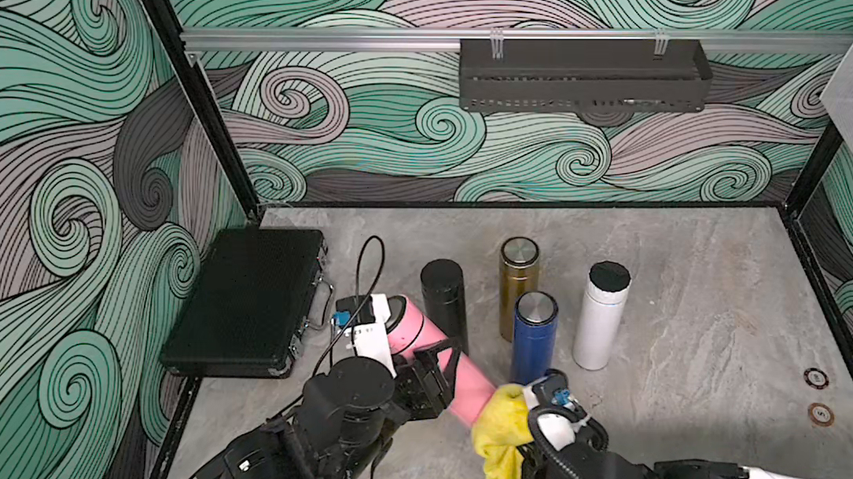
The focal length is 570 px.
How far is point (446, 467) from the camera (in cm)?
87.5
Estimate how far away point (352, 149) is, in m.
1.175
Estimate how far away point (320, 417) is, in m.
0.453
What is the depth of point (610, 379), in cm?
97.5
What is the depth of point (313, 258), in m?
1.081
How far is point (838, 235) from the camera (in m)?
1.132
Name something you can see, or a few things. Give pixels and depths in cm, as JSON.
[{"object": "white thermos", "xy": [608, 285], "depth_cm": 83.0}, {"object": "black hard case", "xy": [244, 275], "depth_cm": 105.3}, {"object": "gold thermos", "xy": [520, 259], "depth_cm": 86.6}]
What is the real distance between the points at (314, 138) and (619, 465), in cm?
91.4
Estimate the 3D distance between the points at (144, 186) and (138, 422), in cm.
37.5
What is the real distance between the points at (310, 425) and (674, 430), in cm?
65.3
